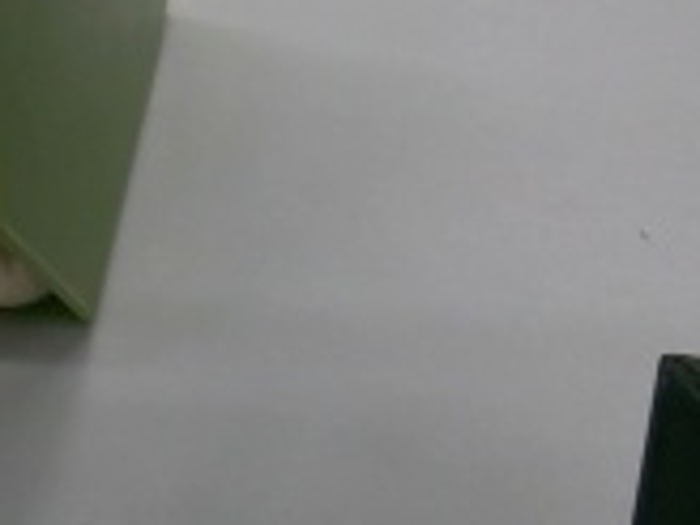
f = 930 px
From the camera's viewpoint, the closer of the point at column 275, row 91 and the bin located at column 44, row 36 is the bin located at column 44, row 36.
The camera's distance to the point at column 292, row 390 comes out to 19.9 centimeters.
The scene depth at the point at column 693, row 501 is 8.9 centimeters.
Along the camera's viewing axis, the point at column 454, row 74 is 26.9 centimeters out.
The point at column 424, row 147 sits 25.0 centimeters from the camera.
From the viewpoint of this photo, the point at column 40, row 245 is 16.2 centimeters away.
